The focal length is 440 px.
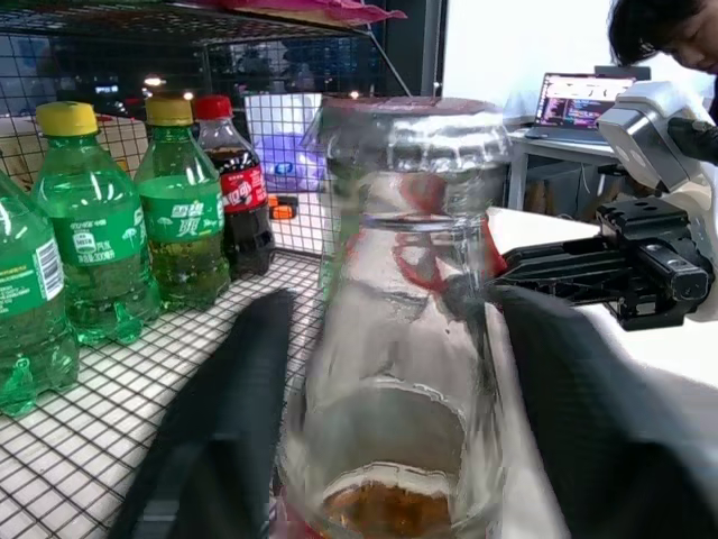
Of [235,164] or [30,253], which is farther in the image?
[235,164]

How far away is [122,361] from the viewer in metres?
0.297

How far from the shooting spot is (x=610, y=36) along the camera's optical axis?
0.756 meters

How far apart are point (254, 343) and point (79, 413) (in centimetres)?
23.4

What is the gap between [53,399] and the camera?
0.264 meters

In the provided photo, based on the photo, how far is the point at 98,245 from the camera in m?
0.270

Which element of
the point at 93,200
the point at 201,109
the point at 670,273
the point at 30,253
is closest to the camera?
the point at 670,273

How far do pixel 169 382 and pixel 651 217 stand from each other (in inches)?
10.95

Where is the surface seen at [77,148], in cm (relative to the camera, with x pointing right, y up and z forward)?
(-16.8, 7.5, 26.2)

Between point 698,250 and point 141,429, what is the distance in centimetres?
28.5

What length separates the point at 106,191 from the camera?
272mm

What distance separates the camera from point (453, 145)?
0.075 metres

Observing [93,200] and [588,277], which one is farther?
[93,200]

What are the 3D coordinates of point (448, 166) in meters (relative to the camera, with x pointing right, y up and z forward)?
(0.015, 0.018, 0.076)

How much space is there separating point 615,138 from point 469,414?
16.0 centimetres

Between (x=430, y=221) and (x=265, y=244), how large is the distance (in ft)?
1.110

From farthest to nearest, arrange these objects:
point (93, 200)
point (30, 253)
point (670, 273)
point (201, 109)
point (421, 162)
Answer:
point (201, 109) > point (93, 200) > point (30, 253) > point (670, 273) > point (421, 162)

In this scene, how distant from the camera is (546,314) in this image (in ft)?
0.274

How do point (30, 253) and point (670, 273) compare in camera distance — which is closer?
point (670, 273)

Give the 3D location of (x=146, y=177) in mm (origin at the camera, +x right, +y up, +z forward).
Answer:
(-148, 66, 306)

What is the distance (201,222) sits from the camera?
1.057 feet

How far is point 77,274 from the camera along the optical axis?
274 millimetres

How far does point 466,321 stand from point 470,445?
0.093 feet
